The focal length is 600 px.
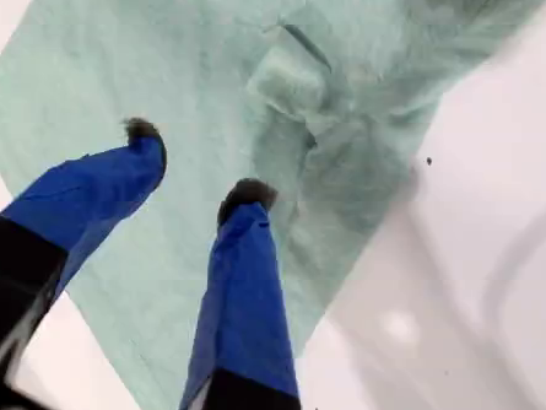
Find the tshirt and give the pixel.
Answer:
(239,58)

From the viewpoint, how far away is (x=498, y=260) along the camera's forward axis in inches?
9.29

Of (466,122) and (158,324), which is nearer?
(466,122)

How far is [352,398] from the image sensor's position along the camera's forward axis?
28.9cm

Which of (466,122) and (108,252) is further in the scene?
(108,252)

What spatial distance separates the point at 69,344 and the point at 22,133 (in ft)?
0.426

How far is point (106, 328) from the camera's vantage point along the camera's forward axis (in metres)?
0.343

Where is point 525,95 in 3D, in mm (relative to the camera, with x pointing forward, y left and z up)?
(218, -86, 37)

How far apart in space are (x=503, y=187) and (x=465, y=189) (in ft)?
0.042

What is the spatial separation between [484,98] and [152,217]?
0.548 feet

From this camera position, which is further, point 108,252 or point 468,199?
point 108,252

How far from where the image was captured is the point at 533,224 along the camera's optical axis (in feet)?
0.745

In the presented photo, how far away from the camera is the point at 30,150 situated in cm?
33.5

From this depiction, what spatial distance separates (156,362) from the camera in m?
0.332

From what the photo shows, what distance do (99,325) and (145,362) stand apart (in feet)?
0.117

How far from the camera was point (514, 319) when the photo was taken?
24.2 cm

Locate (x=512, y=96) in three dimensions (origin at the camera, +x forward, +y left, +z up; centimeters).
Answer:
(21.9, -8.2, 3.7)

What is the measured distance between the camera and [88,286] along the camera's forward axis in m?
0.340
